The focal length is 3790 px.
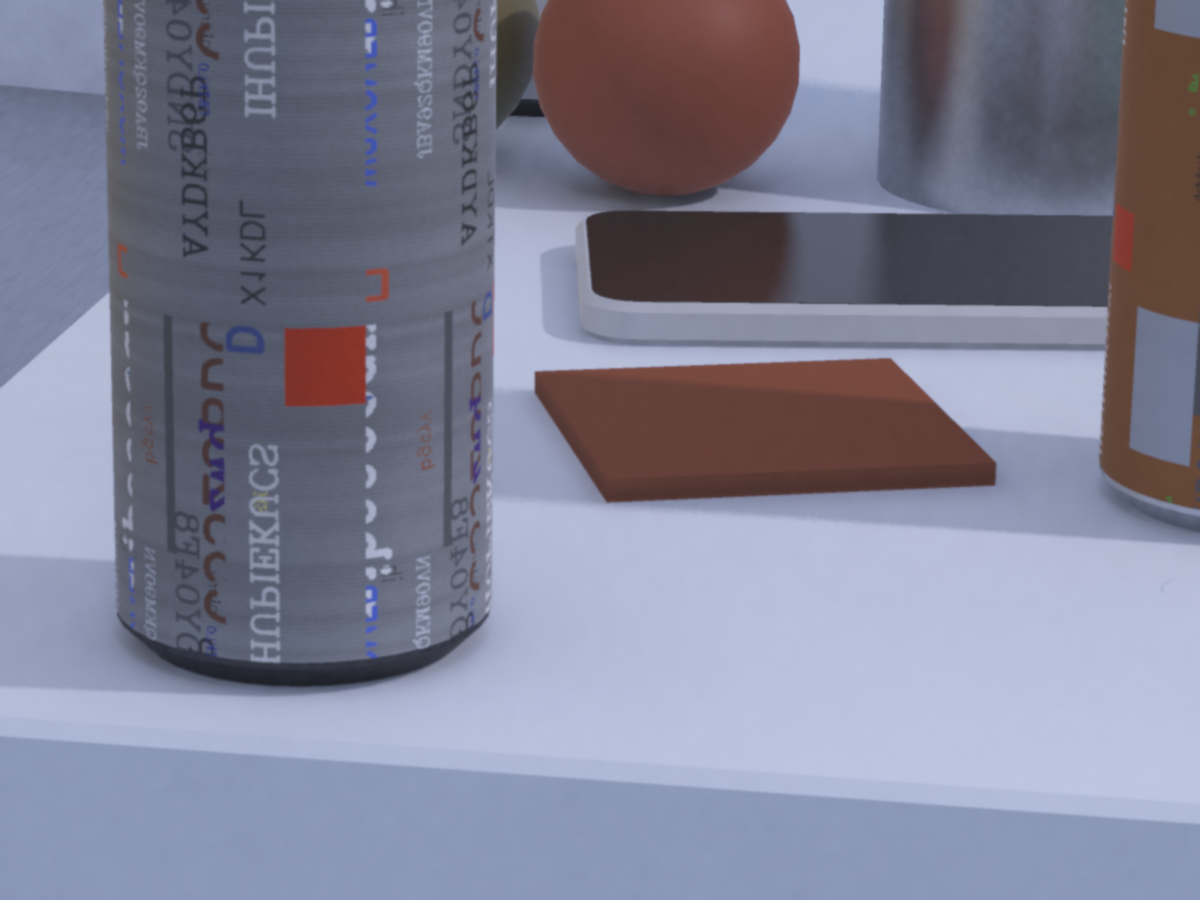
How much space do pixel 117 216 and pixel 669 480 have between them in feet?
0.406

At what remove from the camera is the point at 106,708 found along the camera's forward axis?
509 millimetres

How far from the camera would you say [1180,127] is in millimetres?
572

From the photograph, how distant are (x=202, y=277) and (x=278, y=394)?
0.060 feet

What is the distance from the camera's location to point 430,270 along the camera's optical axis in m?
0.504

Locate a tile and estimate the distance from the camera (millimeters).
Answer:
[758,430], 626 millimeters

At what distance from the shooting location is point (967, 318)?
689 mm

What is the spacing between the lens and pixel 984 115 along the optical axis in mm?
787

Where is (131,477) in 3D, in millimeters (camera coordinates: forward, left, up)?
(517, 64, -4)

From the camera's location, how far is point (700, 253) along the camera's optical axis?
72.5 centimetres

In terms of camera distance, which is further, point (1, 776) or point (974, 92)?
point (974, 92)

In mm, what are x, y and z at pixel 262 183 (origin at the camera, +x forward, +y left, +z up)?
(493, 44, 35)

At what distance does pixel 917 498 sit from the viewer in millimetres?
605

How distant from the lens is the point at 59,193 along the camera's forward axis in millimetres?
3766

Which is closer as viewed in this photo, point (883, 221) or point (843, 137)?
point (883, 221)

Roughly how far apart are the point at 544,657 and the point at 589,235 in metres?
0.218

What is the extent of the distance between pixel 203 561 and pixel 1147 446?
16.0 centimetres
